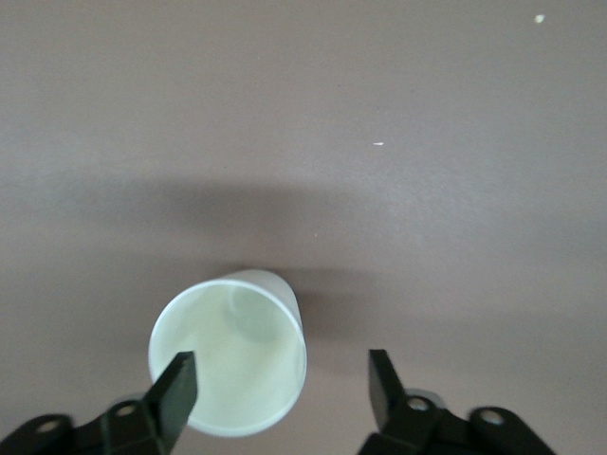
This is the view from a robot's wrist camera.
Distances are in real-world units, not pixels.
Measure how far the spot at pixel (163, 260) and the spot at pixel (335, 43) are from each other. Roughly is fine. Spell it out.
seven inches
How far is the spot at pixel (153, 253) to the spot at pixel (412, 180)? Roughly is fine. Spell it out.
seven inches
What's the z-distance of the spot at pixel (38, 235) from the camera? Roughly is fine. Spell it out.
ten inches
the depth at the spot at pixel (335, 43)? Roughly is fine. Spell it out.
nine inches
